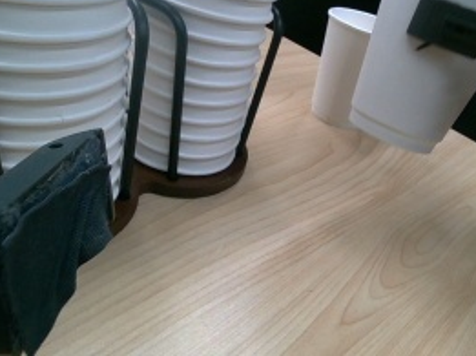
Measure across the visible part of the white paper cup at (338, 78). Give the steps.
Physical size ≈ 12.6 cm
Opposite edges: (329, 122), (353, 10)
Size in pixels = √((353 - 329)² + (122 - 10)²) = 115 px
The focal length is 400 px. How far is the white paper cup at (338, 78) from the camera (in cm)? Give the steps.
Depth = focal length · physical size / size in pixels = 400 · 12.6 / 115 = 43.8 cm
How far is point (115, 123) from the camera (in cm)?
21.0
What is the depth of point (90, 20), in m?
0.166
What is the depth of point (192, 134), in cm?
26.4
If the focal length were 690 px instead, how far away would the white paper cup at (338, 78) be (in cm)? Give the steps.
Depth = focal length · physical size / size in pixels = 690 · 12.6 / 115 = 75.6 cm
